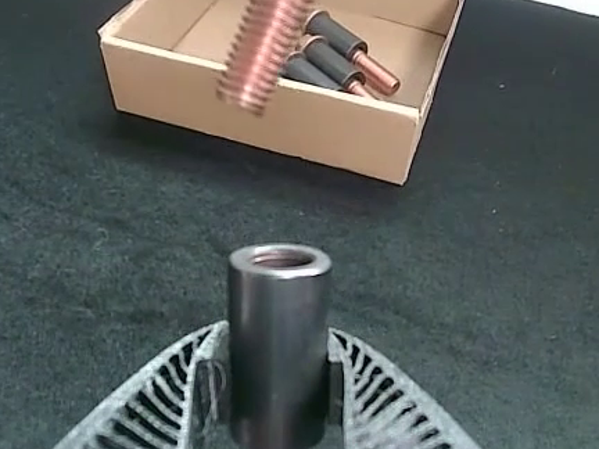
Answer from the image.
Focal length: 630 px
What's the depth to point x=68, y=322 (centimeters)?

24.5 cm

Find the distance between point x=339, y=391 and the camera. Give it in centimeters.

12.1 cm

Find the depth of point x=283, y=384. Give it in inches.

4.6 in

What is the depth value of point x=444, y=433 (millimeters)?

98 mm

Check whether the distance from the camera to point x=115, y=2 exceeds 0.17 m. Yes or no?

Yes

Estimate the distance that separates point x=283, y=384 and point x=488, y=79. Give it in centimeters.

32.1 cm

